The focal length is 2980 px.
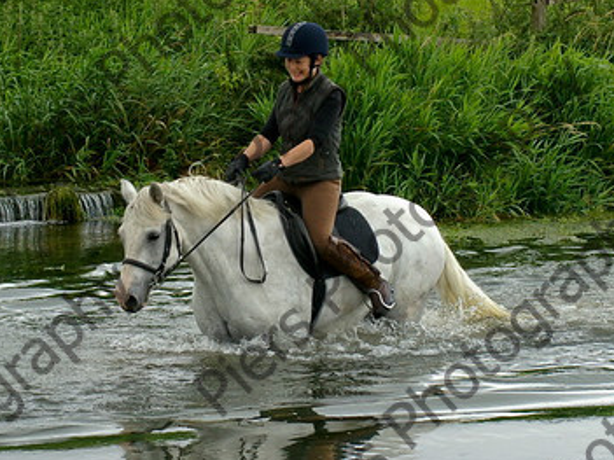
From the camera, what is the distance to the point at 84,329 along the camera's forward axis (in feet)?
70.1

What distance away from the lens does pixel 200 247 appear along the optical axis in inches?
696

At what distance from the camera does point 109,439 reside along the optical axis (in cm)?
1564

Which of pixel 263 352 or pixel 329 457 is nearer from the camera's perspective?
pixel 329 457

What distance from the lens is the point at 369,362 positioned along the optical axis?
62.9 ft

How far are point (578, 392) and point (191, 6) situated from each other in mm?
25404

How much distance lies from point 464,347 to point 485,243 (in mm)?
8335

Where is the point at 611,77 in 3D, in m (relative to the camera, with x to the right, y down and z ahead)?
(3.55, -1.77, 34.74)

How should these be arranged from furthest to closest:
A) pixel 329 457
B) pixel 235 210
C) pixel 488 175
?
pixel 488 175 → pixel 235 210 → pixel 329 457

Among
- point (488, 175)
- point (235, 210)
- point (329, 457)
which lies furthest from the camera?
point (488, 175)

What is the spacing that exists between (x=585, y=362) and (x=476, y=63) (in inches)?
600

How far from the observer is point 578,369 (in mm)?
18820

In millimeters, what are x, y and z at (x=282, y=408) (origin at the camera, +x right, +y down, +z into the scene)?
(-139, 1013, 16905)

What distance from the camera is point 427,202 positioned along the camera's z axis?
31678mm

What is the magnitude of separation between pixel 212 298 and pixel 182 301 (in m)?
5.45

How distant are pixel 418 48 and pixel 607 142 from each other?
97.2 inches

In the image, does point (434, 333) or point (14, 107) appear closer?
point (434, 333)

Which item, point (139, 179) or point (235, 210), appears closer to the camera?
point (235, 210)

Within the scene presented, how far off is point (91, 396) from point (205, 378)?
92 cm

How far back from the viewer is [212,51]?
37934 mm

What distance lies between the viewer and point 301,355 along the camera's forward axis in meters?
19.1

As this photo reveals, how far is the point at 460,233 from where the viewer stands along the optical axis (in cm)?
2976

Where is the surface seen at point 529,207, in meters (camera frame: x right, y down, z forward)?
(2.42, -0.25, 32.39)
